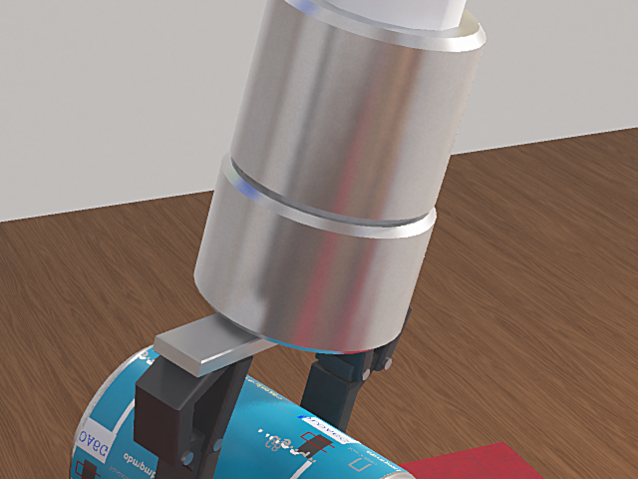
> Is it the spot at x=405, y=175 or the spot at x=14, y=357 that's farther from the camera?
the spot at x=14, y=357
> closer one? the spot at x=430, y=116 / the spot at x=568, y=163
the spot at x=430, y=116
> Estimate the camera's range to the spot at x=414, y=13. Roughly is fine.
49 cm
> In three-dimensional space, how far apart are the spot at x=568, y=163 and the spot at x=405, y=175? Roughly is fine.
422 cm
> Report the depth value at the spot at x=517, y=179. Roughly is fine.
455 cm
> What distance is there between the spot at x=517, y=179 and the spot at x=430, y=116? Roughly is fine.
408 cm
